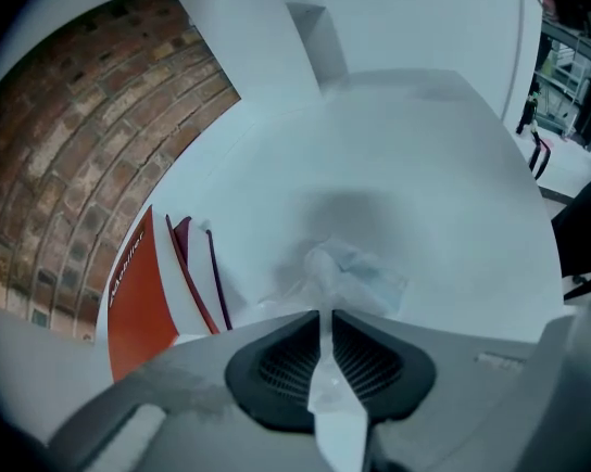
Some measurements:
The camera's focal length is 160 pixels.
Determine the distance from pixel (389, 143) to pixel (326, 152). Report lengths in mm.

about 87mm

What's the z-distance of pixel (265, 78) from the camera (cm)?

about 29.8cm

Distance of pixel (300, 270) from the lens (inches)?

about 5.9in

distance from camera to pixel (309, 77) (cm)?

about 26.6cm

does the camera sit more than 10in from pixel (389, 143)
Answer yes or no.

no

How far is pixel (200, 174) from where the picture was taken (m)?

about 0.341m

